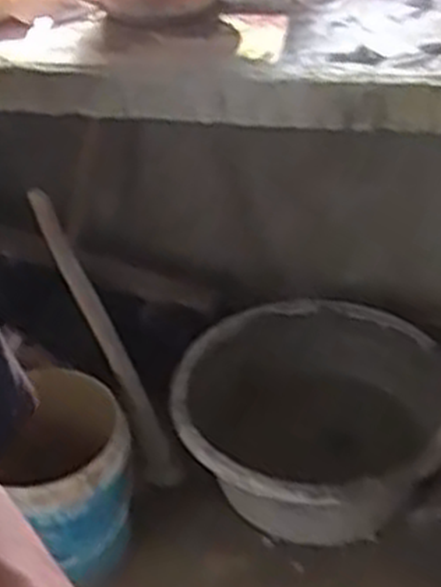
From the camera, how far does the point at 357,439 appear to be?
1.675 meters

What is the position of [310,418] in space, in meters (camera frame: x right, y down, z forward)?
(0.158, 0.222, 1.723)

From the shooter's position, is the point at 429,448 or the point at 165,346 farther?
the point at 165,346

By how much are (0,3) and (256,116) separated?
451mm

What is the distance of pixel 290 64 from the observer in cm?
124.1

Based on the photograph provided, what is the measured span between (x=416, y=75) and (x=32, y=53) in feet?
1.829

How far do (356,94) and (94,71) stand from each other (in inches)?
15.09

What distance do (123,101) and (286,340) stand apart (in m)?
0.701

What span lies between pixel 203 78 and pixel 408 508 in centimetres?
93.0

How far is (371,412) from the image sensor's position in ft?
5.686

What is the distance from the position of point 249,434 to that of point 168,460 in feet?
0.624

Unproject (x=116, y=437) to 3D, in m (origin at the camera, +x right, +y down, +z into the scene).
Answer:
(-0.172, 0.235, 1.566)

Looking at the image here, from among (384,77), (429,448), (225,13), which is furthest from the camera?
(429,448)

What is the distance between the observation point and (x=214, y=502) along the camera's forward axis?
179.2cm

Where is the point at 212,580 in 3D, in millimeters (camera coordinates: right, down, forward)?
(-16, 500, 1696)

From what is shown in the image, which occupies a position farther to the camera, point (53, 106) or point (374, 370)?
point (374, 370)

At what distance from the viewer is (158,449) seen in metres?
1.823

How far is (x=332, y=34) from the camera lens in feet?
4.405

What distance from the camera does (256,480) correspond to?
1.549m

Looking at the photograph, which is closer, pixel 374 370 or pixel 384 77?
pixel 384 77

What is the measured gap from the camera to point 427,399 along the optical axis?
1.731m

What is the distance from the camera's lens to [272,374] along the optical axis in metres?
1.819

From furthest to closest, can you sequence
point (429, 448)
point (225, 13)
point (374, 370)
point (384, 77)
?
1. point (374, 370)
2. point (429, 448)
3. point (225, 13)
4. point (384, 77)
